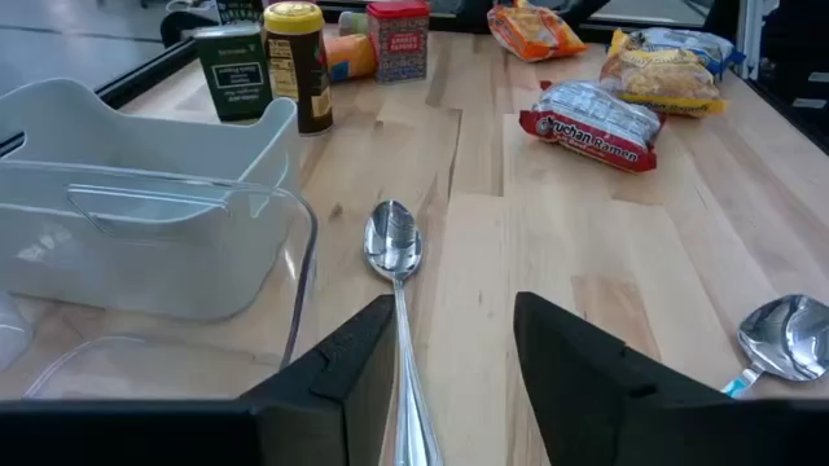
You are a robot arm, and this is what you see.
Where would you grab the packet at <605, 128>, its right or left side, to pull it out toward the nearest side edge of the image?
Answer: right
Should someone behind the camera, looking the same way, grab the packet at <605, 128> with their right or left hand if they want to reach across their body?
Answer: left
